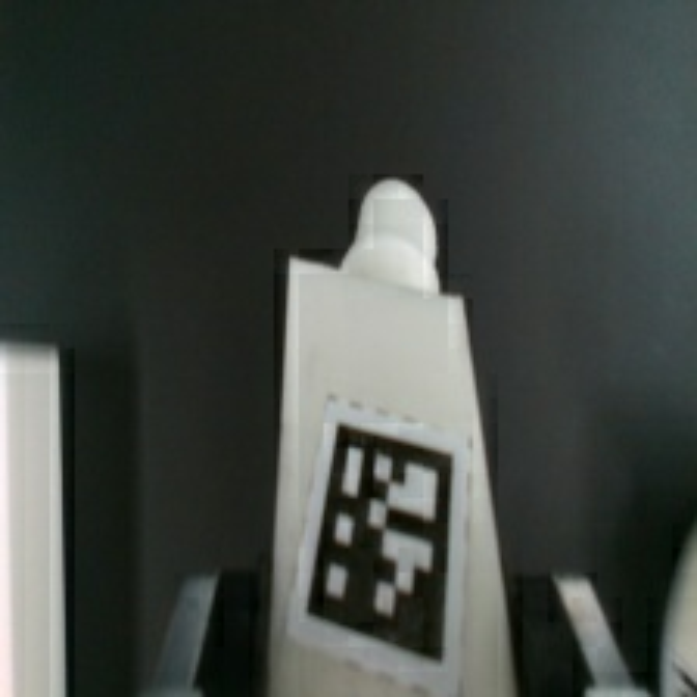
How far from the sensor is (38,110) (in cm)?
21.1

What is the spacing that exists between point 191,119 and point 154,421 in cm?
7.3

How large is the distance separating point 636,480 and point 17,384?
239mm

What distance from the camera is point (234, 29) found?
20.9 cm

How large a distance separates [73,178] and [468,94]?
0.550 feet

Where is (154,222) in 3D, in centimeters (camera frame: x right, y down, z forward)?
(-8.4, -2.9, 20.8)

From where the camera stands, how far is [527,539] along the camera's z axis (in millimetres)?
200

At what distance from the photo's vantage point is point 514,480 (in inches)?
7.89

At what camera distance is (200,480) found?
0.204m

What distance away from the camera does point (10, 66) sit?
212 millimetres

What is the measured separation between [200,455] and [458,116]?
0.134 metres

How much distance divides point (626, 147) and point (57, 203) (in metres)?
0.238

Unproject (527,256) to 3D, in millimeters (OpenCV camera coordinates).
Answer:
(71, -20, 202)

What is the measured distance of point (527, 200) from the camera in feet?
0.666

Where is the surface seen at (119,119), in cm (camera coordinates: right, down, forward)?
(-9.9, -5.3, 20.9)

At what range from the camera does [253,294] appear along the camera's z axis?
20.5cm

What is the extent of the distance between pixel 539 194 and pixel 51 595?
0.215 metres

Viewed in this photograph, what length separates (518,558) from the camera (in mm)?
200
